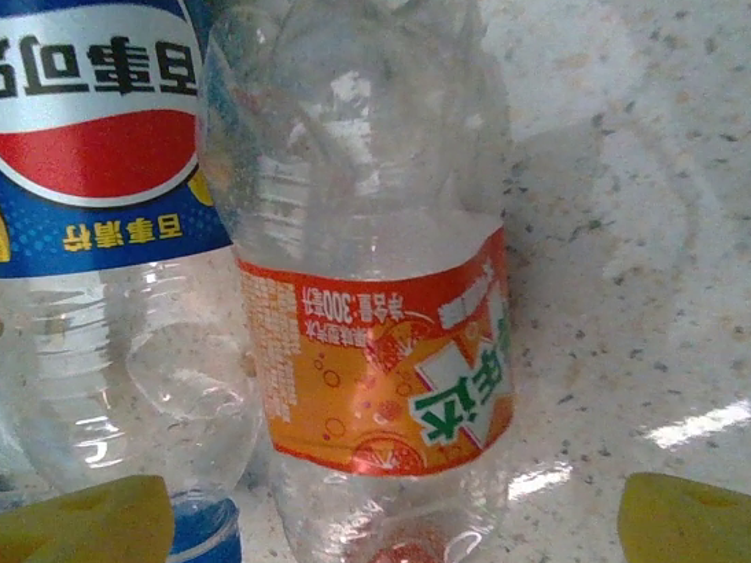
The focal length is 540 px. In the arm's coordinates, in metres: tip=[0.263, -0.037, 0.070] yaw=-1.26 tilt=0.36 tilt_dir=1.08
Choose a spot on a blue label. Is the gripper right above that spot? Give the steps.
Blue label: pixel (73, 69)
Where the gripper would land: (406, 471)
Gap right in the image ≈ -0.062 m
Gap up in the image ≈ 0.076 m
Image right, in the arm's axes = (cos(yaw), sin(yaw)) = (cos(-1.26), sin(-1.26)) = (0.306, -0.952)
Image up, in the arm's axes = (-sin(yaw), cos(yaw)) = (0.952, 0.306)
Move = gap right × image right + gap up × image up = -0.062 × (0.306, -0.952) + 0.076 × (0.952, 0.306) = (0.053, 0.082) m
Target = tip + move = (0.263, -0.037) + (0.053, 0.082) = (0.316, 0.045) m
Distance to move = √(0.053² + 0.082²) = 0.098 m
Lined up (within 0.02 m)? 0.098 ≥ 0.02, so no
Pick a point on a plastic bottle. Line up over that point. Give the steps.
Plastic bottle: pixel (370, 246)
Where the gripper would land: (406, 471)
Gap right in the image ≈ -0.004 m
Gap up in the image ≈ 0.043 m
Image right, in the arm's axes = (cos(yaw), sin(yaw)) = (cos(-1.26), sin(-1.26)) = (0.306, -0.952)
Image up, in the arm's axes = (-sin(yaw), cos(yaw)) = (0.952, 0.306)
Move = gap right × image right + gap up × image up = -0.004 × (0.306, -0.952) + 0.043 × (0.952, 0.306) = (0.040, 0.017) m
Target = tip + move = (0.263, -0.037) + (0.040, 0.017) = (0.303, -0.020) m
Distance to move = √(0.040² + 0.017²) = 0.043 m
Already lined up (within 0.02 m)? 0.043 ≥ 0.02, so no
